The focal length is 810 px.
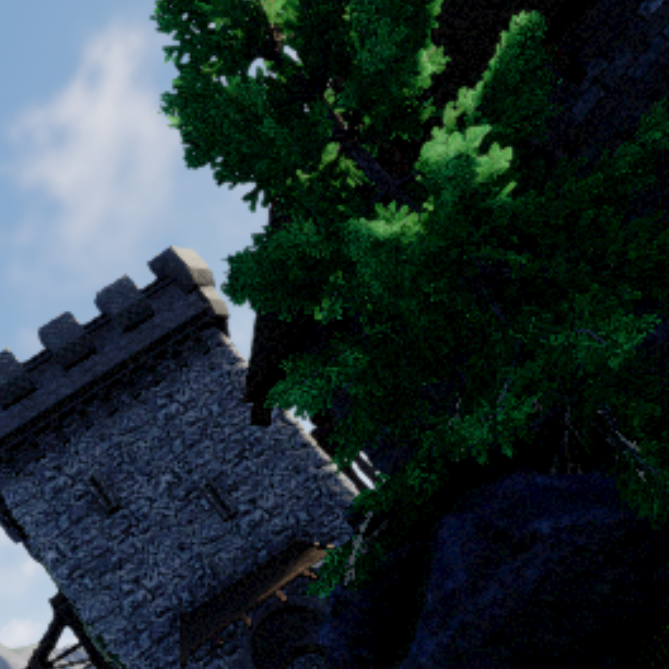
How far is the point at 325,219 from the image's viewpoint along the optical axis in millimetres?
8094

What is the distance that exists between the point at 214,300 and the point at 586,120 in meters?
20.9

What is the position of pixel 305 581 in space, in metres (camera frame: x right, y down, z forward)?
(-0.92, 7.87, 25.26)

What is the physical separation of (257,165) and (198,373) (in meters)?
21.7

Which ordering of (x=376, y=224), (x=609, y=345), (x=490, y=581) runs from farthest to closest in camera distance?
(x=490, y=581)
(x=376, y=224)
(x=609, y=345)

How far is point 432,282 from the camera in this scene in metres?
6.86

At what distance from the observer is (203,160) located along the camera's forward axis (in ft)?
26.6

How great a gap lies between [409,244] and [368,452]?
212 inches

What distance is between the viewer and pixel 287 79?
29.1 ft

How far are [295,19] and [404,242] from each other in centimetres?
367

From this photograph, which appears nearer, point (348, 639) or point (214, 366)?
point (348, 639)

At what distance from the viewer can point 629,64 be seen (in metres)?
10.3

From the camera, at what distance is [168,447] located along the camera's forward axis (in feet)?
89.5

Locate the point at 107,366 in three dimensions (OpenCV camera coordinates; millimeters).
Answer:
(-8054, 1088, 28187)

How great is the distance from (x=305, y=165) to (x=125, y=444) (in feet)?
67.9

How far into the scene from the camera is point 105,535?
2529cm

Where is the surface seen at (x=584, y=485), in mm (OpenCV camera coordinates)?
(1943, 1267, 6949)

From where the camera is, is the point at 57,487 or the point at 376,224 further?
the point at 57,487

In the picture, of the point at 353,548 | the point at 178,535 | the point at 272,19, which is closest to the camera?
the point at 353,548

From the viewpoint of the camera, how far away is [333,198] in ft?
26.9

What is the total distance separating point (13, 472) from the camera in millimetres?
25936

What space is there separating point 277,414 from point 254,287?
20543 mm
